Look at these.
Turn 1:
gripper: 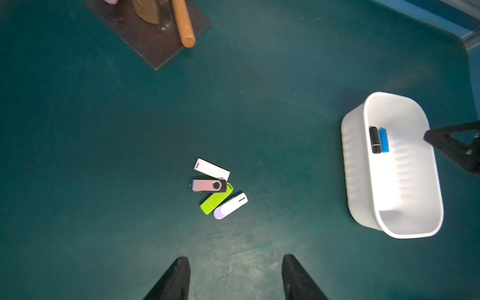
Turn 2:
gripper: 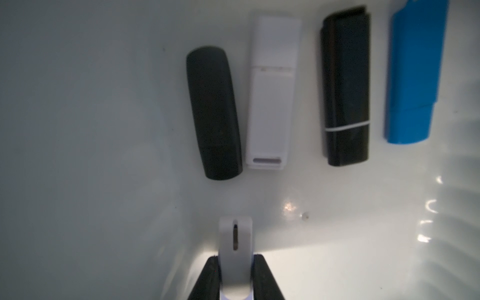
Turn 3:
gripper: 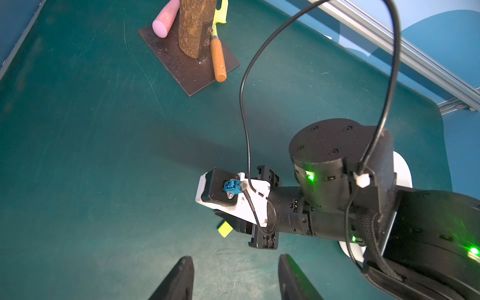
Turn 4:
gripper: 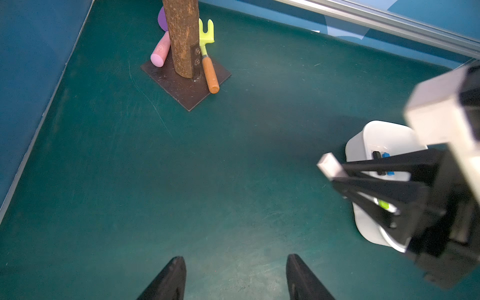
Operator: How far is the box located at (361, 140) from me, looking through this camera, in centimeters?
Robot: About 34.7 centimetres from the camera.
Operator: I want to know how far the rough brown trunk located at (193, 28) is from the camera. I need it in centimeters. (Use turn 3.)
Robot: Roughly 26.9 centimetres from the viewpoint.
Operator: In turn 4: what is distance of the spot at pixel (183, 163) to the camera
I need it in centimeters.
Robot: About 31.6 centimetres from the camera.
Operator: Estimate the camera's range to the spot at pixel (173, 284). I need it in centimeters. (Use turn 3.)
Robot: The spot at pixel (173, 284) sits about 6.9 centimetres away.
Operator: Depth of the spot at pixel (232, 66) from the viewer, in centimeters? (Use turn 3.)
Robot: The depth is 35.4 centimetres.
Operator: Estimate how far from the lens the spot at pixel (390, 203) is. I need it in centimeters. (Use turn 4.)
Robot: Roughly 15.1 centimetres.
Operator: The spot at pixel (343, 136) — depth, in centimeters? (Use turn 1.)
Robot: 34.1 centimetres or so.
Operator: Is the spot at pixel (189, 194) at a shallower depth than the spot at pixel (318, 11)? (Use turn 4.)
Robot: yes
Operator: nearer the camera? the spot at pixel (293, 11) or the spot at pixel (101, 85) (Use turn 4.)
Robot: The spot at pixel (101, 85) is closer to the camera.
